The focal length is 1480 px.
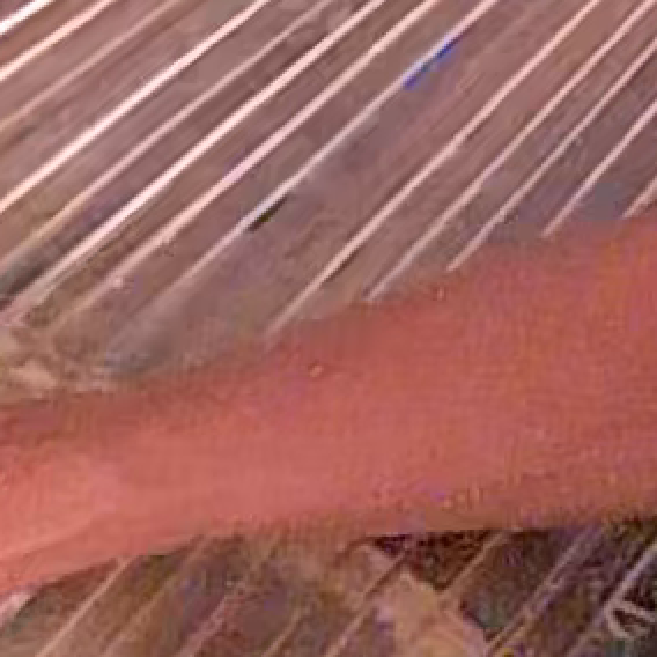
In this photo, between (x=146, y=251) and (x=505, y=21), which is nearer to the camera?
(x=146, y=251)

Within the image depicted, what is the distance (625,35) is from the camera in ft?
1.927

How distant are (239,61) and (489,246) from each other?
126mm

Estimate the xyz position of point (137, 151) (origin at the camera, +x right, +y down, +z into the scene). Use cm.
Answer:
(-7.0, -6.5, 55.0)

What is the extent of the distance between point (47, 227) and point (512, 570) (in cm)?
20.7

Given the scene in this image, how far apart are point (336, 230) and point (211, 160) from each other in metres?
0.055

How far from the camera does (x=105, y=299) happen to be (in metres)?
0.517

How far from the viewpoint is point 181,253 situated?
528mm

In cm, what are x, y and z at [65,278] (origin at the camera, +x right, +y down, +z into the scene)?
(-9.0, -1.8, 52.0)

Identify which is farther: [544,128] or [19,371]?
[544,128]

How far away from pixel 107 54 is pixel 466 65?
5.50 inches

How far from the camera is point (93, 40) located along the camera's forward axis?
1.907 ft

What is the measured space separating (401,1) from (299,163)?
93 millimetres

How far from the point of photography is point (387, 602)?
0.442m

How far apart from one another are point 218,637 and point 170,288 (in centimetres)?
13.3

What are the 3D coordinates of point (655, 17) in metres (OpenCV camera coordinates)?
(0.134, -0.127, 0.593)

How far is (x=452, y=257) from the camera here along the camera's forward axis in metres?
0.529

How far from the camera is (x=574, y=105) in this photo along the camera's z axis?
0.564 meters

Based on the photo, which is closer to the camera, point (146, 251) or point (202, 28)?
point (146, 251)

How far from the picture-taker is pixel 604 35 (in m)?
0.589

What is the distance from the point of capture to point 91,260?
0.525 m
